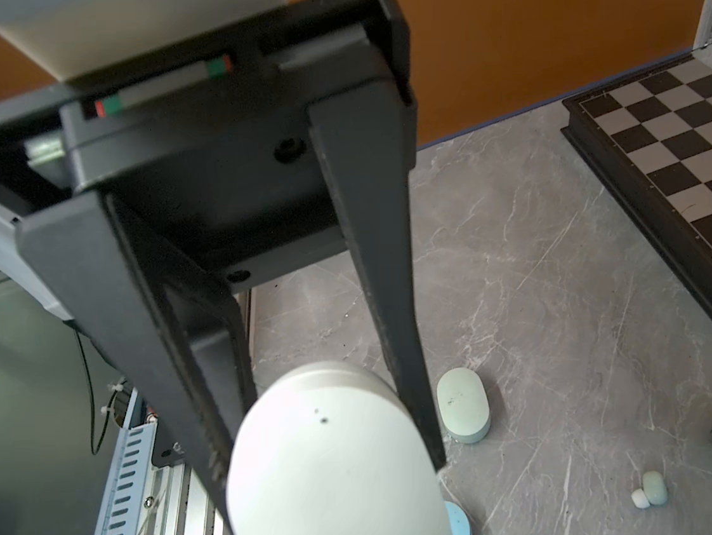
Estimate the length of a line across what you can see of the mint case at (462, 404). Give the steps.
Real span ≈ 6.1 cm
Edges: (456, 367), (470, 443)
Span in pixels = sqrt((470 - 456)^2 + (443 - 367)^2) = 77 px
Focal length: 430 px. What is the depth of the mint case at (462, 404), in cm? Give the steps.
Distance = focal length * real span / span in pixels = 430 * 6.1 / 77 = 34.1 cm
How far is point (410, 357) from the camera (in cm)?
9.5
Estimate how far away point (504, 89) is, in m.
0.63
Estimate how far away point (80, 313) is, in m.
0.09
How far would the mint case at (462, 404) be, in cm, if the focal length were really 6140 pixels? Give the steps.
Distance = focal length * real span / span in pixels = 6140 * 6.1 / 77 = 486.4 cm
